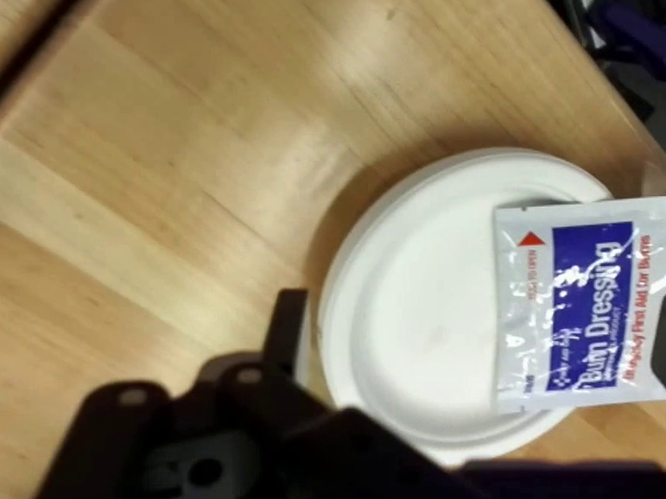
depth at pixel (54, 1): 22 cm
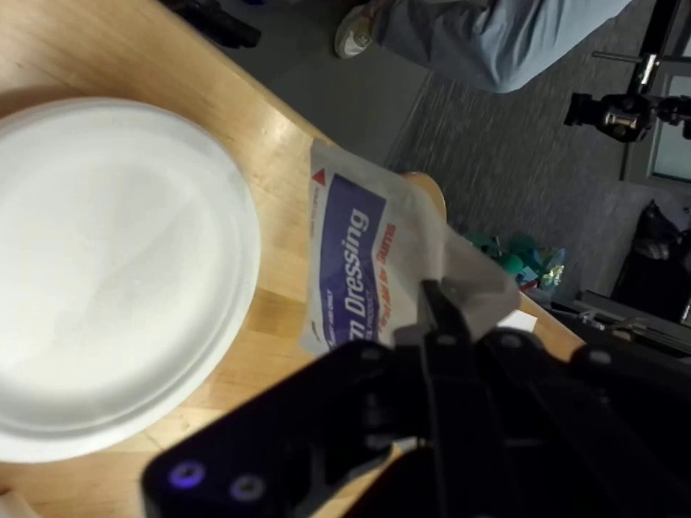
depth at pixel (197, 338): 28 cm
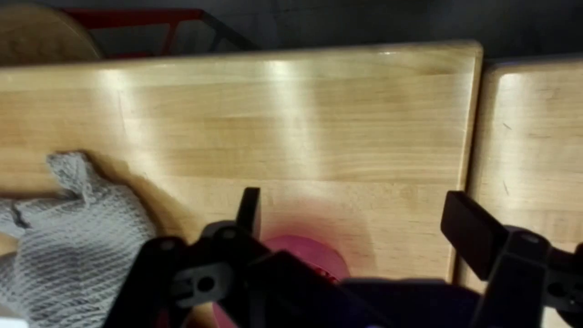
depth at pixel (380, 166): 25 cm
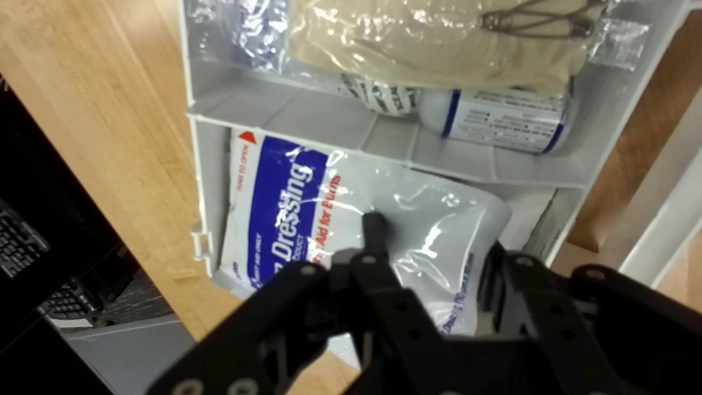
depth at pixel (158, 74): 22 cm
